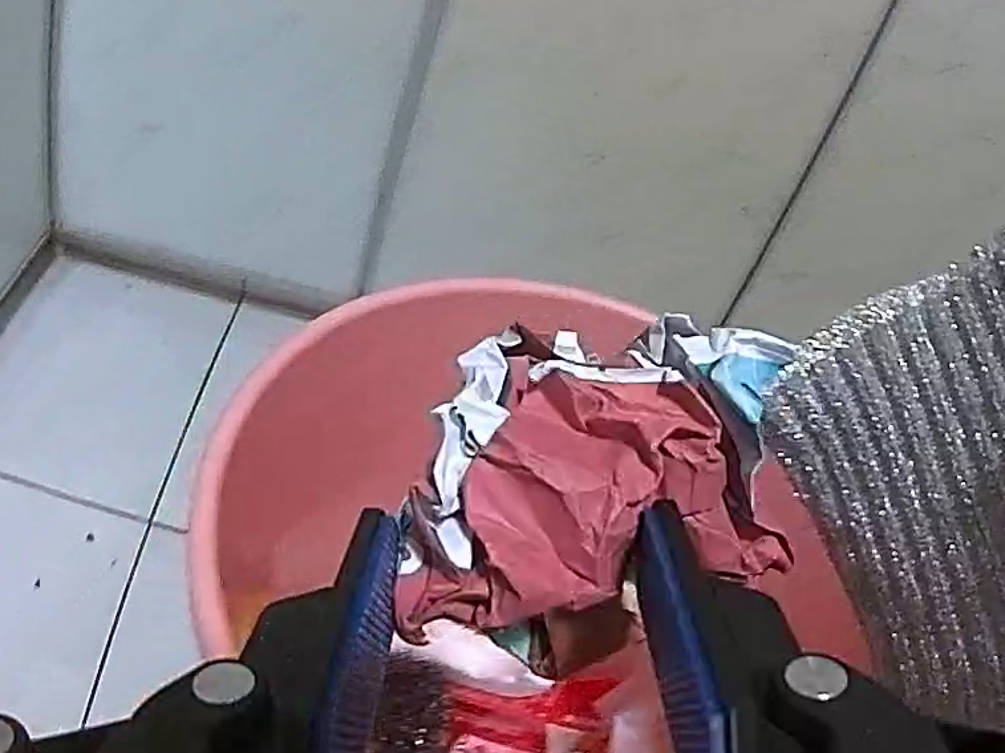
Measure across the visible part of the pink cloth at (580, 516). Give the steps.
Physical size ≈ 3.6 cm
Endpoints: (553, 371), (597, 602)
Size in pixels = √((597 − 553)² + (602 − 371)²) = 235 px
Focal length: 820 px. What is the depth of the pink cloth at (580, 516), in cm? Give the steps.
Distance = focal length × physical size ÷ size in pixels = 820 × 3.6 ÷ 235 = 12.6 cm
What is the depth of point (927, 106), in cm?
72.4
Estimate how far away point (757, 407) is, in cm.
13.7
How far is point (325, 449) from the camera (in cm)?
26.8
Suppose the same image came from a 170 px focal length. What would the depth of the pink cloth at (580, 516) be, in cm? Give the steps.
Distance = focal length × physical size ÷ size in pixels = 170 × 3.6 ÷ 235 = 2.6 cm
